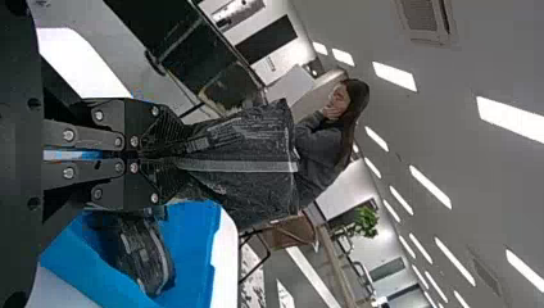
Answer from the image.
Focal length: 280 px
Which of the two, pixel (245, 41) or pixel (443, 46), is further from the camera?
Pixel (245, 41).
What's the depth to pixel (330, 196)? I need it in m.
9.03 m.
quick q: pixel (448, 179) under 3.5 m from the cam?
No.
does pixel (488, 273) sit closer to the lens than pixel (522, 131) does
No.
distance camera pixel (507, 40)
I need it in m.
2.15 m.
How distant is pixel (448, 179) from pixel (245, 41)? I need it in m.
5.80 m.
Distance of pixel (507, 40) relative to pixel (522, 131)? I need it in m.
0.78 m.
